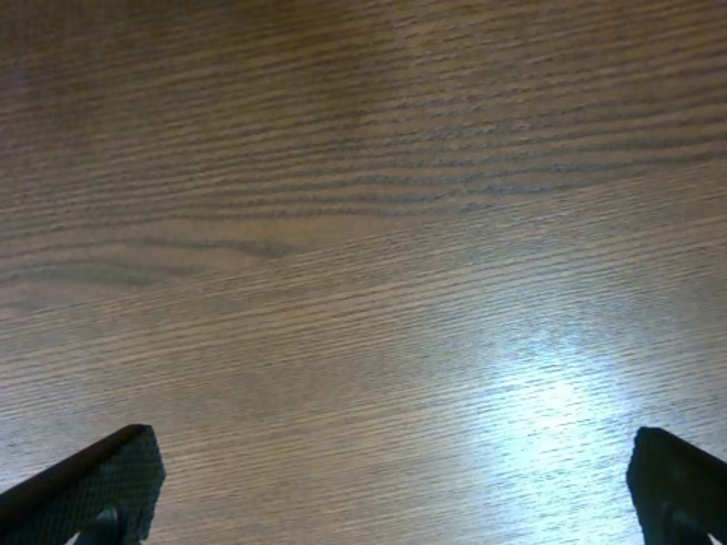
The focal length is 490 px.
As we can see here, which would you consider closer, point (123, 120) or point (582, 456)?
point (123, 120)

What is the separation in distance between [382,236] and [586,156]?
80 mm

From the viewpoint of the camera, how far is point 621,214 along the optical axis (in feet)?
0.594

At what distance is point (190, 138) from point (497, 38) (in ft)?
0.365

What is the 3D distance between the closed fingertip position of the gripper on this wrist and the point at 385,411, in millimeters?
111

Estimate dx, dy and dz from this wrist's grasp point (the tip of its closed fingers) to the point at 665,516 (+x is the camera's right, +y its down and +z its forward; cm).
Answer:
(4.7, 0.7, -1.4)

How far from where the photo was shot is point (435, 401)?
203 millimetres

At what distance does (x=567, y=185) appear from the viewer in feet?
0.584

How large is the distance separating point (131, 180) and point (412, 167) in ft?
0.328

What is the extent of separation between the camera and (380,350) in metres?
0.196

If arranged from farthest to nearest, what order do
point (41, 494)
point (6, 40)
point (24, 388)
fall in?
point (24, 388) → point (6, 40) → point (41, 494)

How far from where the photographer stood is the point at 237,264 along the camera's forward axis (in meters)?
0.186

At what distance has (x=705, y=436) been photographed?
208 mm

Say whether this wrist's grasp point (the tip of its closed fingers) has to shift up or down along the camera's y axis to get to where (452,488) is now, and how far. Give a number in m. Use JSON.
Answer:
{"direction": "down", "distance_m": 0.061}

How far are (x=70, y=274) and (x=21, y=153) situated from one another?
45mm

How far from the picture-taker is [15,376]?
198 millimetres

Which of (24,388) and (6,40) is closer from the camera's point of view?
(6,40)

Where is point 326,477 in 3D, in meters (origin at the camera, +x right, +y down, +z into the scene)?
(-0.016, 0.088, 0.212)

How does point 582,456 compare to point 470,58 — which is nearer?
point 470,58

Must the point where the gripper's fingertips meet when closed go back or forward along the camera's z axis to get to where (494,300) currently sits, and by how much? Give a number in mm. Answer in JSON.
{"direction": "forward", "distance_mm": 96}

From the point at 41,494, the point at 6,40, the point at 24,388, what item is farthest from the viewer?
the point at 24,388

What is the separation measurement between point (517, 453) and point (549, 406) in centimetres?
2.6

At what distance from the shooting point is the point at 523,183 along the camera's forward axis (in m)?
0.178

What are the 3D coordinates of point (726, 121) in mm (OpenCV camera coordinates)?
(133, -55, 172)

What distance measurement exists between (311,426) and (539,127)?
147mm

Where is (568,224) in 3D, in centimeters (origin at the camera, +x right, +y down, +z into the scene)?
(7.8, -1.8, 18.2)

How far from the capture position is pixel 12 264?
0.609 feet
